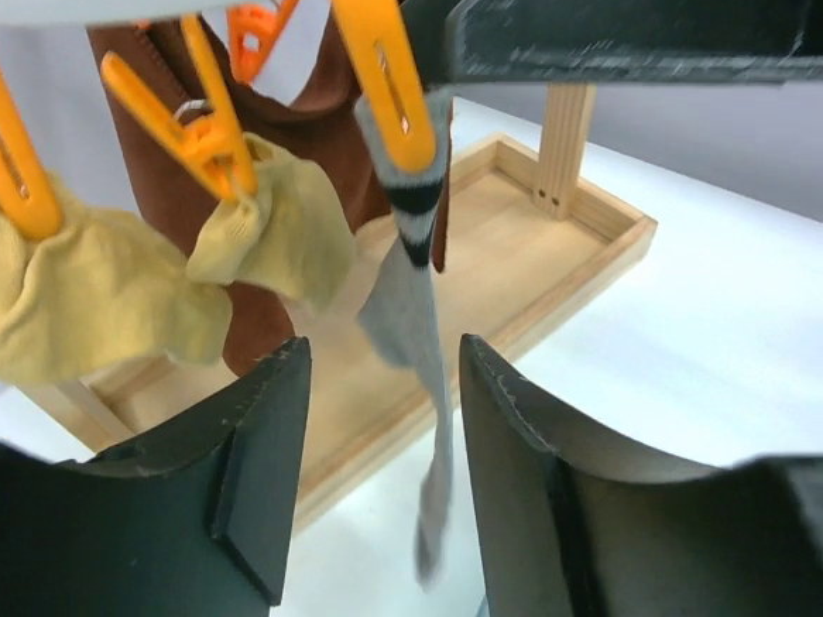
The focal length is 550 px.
Give me the fingertip distance to the orange clip at x=11, y=185. Measure in centimetres. A rough figure will do. Return JSON.
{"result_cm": 11}
